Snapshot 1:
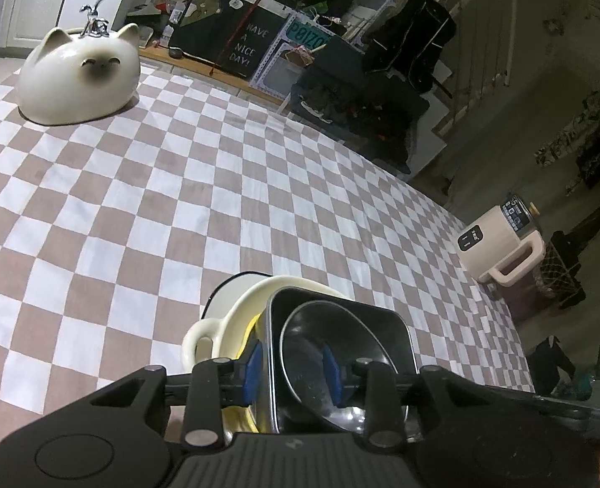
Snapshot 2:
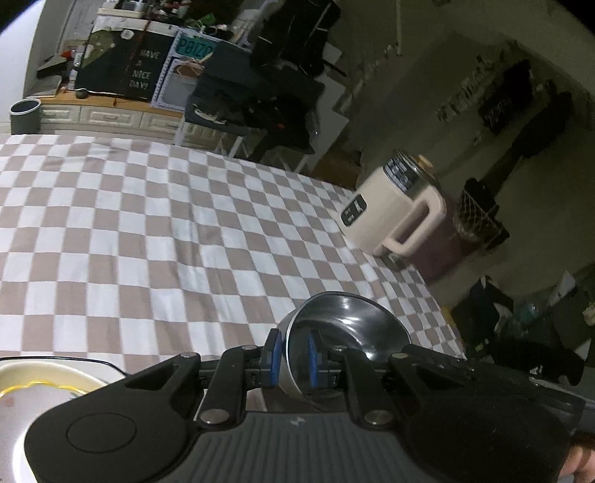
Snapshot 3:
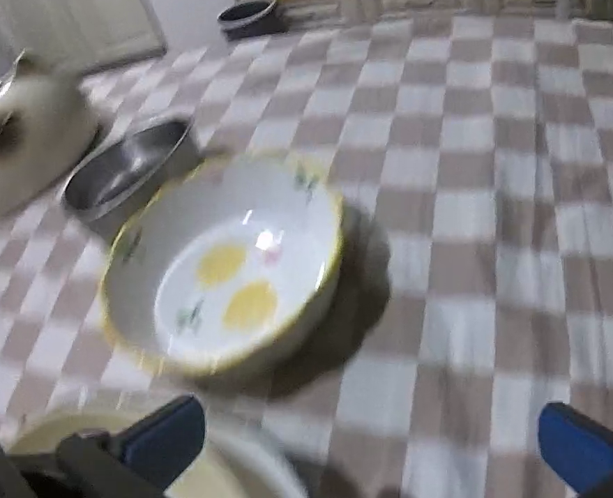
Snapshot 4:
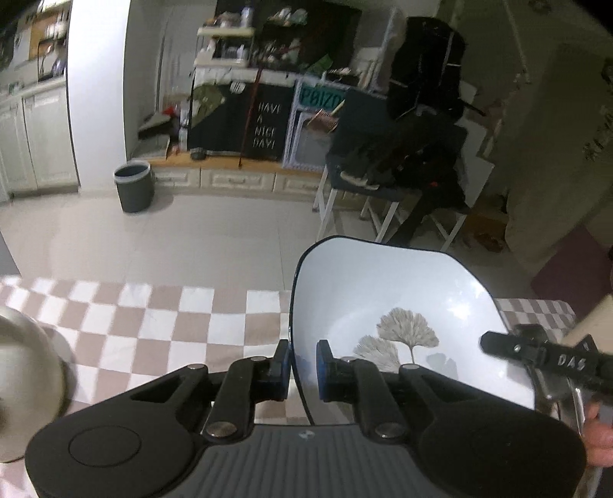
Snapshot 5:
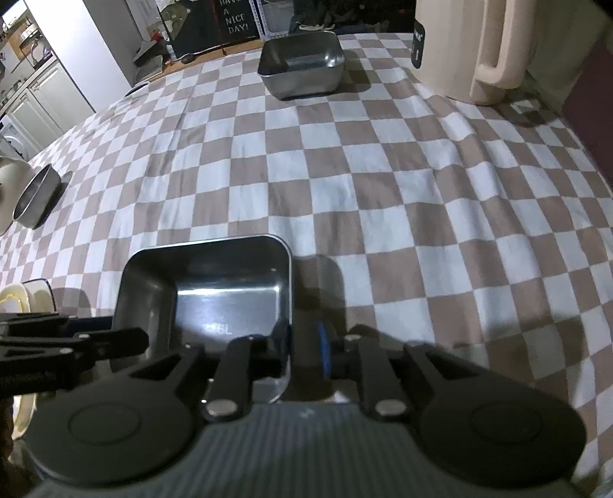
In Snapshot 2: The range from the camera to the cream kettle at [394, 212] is 52 centimeters.
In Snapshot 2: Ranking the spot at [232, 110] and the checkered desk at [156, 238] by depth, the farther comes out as the spot at [232, 110].
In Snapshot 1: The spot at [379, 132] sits 194 centimeters from the camera.
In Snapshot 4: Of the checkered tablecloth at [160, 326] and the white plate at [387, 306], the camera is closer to the white plate.
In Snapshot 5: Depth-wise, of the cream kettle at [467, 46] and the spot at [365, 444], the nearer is the spot at [365, 444].
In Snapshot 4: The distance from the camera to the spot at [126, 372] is 24 centimeters.
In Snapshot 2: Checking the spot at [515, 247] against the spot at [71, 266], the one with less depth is the spot at [71, 266].
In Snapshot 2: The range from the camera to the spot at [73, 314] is 22 centimeters.
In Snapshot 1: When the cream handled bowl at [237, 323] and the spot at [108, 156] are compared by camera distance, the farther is the spot at [108, 156].
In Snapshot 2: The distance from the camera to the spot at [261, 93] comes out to 164 centimeters.
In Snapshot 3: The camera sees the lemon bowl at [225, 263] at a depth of 33 centimeters.
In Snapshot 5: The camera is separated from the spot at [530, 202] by 21 centimeters.
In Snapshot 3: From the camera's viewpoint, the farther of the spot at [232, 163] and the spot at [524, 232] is the spot at [232, 163].
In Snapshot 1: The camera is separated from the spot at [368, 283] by 43 centimeters.
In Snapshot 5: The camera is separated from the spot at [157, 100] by 39 centimeters.
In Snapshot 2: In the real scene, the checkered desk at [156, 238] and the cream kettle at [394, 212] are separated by 43 centimeters, point to point.
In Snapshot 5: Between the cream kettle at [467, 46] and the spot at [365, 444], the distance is 36 centimeters.
